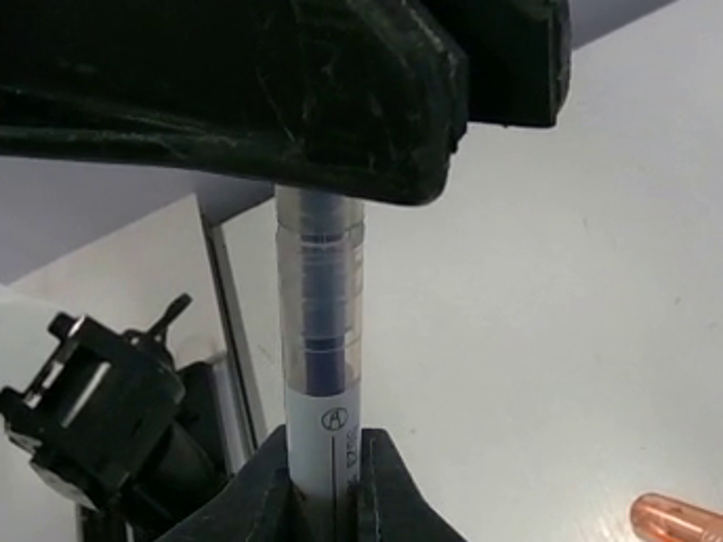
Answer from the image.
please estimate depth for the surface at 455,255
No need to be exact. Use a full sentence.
Measured from the camera, the surface at 455,255 is 22 in away.
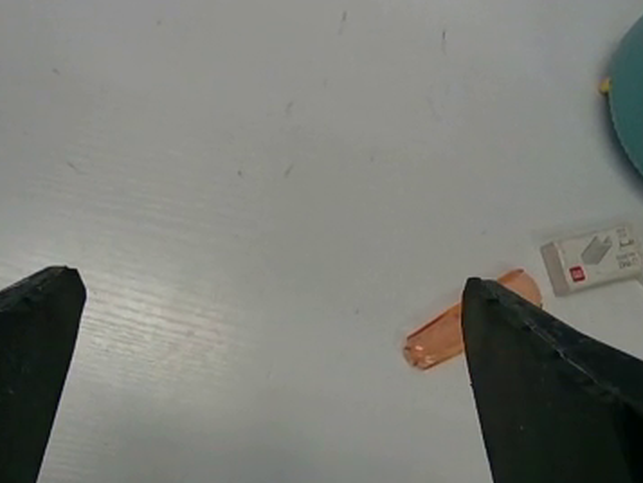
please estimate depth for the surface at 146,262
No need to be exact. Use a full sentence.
Measured from the camera, the surface at 146,262 is 15 in away.
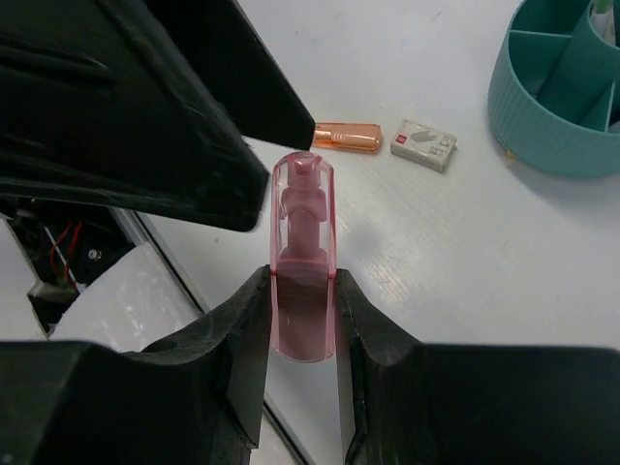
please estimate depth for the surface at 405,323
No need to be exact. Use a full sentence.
Measured from the camera, the surface at 405,323 is 13 in away.
